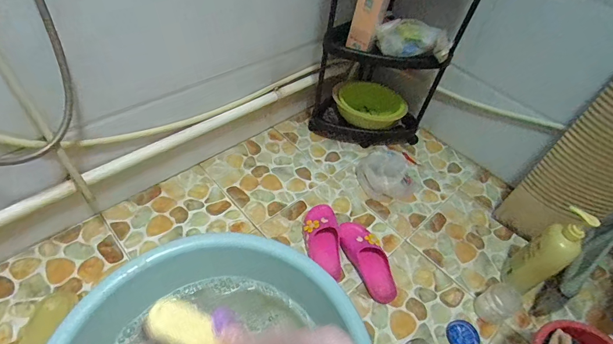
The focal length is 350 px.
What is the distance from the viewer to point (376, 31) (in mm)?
942

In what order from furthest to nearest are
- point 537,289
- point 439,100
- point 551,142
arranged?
point 439,100 > point 551,142 > point 537,289

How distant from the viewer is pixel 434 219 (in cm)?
102.8

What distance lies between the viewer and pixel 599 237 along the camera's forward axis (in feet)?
2.772

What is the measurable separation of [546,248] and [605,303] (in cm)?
25.5

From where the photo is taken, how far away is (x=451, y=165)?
3.846 ft

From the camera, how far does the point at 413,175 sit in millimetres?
1116

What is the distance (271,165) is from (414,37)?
21.89 inches

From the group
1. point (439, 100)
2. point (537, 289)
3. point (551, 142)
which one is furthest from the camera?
point (439, 100)

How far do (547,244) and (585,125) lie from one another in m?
0.322

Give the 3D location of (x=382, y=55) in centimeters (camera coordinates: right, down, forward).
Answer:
(21.1, -32.5, 96.2)

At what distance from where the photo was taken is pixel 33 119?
2.090 ft

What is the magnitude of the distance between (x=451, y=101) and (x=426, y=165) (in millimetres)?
232

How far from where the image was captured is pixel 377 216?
1033mm

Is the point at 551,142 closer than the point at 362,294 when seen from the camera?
No

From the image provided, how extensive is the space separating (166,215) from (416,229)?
0.714 m

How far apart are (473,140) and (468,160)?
3.47 inches

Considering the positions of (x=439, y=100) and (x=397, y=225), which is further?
(x=439, y=100)

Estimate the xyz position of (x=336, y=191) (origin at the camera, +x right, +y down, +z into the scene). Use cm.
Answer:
(9.4, 6.1, 108.2)

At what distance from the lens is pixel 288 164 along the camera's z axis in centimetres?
112.4

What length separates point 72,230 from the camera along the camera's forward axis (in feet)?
2.955

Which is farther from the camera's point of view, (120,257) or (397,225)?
(397,225)

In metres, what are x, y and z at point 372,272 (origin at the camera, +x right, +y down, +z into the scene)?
(0.169, 0.256, 0.883)
